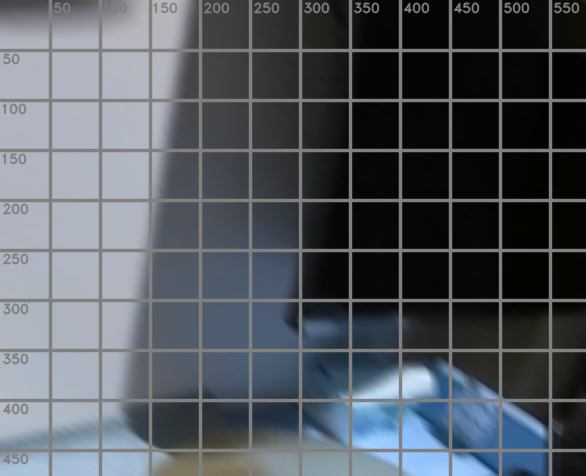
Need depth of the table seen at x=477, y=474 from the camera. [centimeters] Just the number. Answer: 57.5
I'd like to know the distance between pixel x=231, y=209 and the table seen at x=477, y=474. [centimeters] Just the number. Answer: 43.4
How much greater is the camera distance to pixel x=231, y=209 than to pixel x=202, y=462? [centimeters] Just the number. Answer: 10.9
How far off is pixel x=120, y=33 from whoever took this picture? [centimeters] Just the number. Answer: 36.1
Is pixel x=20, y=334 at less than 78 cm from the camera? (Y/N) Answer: Y
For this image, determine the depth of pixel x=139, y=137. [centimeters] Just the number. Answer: 39.5
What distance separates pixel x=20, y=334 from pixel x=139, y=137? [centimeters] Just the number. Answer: 18.4
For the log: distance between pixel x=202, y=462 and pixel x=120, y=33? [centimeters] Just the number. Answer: 33.6
